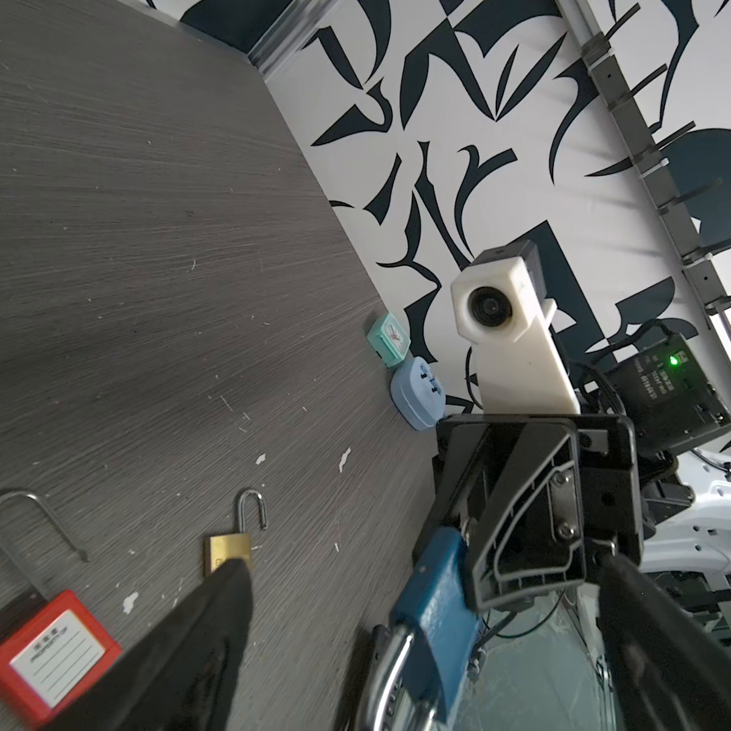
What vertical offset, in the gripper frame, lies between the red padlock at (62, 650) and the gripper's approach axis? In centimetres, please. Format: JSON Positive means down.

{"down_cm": 13.5}

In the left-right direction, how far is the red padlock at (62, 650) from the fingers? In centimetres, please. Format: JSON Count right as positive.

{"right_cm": -18.2}

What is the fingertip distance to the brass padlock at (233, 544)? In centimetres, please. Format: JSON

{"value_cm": 27.9}

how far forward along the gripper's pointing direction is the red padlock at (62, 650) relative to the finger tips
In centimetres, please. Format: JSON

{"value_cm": 6.3}

